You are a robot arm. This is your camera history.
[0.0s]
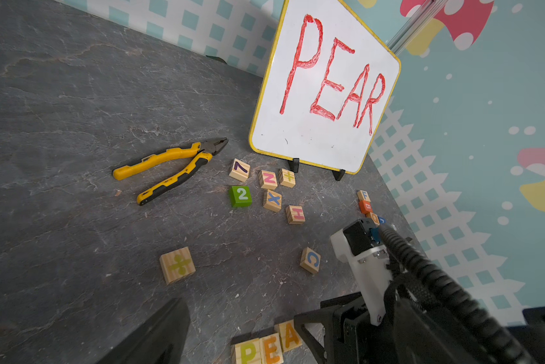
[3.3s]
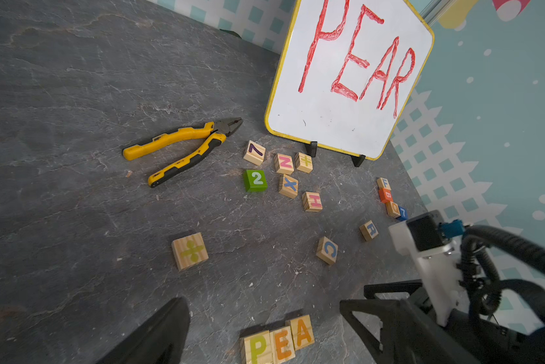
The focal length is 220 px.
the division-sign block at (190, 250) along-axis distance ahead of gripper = 119 mm.
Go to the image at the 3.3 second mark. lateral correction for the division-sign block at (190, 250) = Left.
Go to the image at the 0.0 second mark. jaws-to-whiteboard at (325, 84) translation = Right: 73 mm, up: 66 mm, forward: 409 mm.
